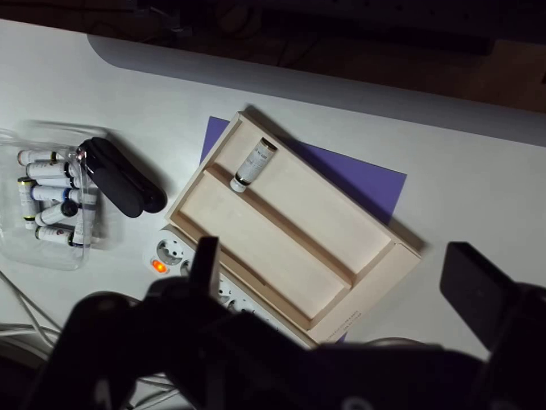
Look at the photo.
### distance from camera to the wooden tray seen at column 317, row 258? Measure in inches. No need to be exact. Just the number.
21

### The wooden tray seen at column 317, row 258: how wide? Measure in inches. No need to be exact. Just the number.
7

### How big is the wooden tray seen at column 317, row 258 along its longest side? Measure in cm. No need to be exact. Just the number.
29

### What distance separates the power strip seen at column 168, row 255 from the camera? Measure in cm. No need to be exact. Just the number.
59

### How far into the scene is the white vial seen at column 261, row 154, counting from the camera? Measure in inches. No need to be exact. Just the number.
20

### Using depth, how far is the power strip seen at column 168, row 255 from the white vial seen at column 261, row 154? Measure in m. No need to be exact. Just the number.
0.20

